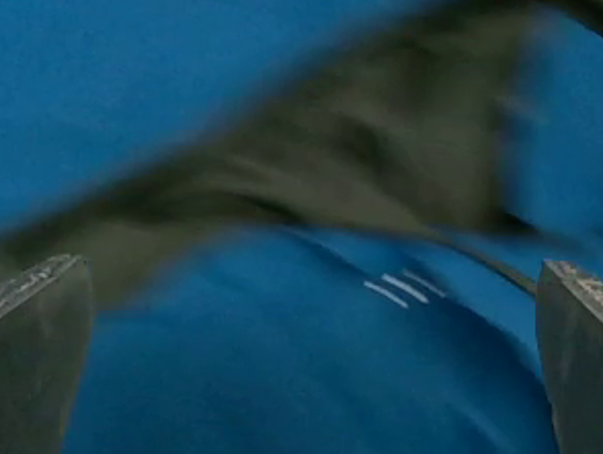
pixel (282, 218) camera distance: 324 millimetres
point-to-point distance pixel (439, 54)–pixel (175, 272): 158 millimetres
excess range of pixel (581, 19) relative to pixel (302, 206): 55 millimetres
